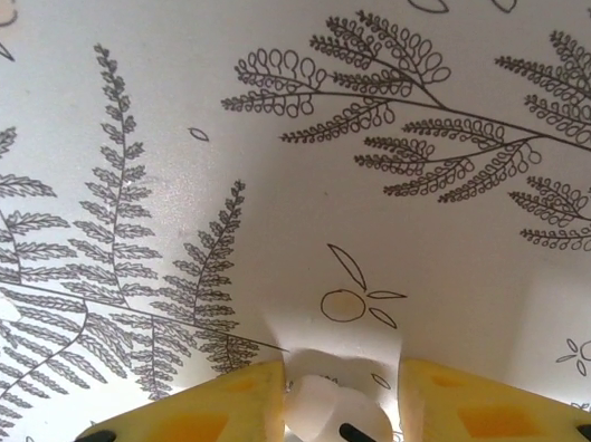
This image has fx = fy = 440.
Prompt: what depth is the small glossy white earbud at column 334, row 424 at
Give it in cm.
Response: 8.6 centimeters

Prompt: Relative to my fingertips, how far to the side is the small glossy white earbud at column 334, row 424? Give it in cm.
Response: left 0.2 centimeters

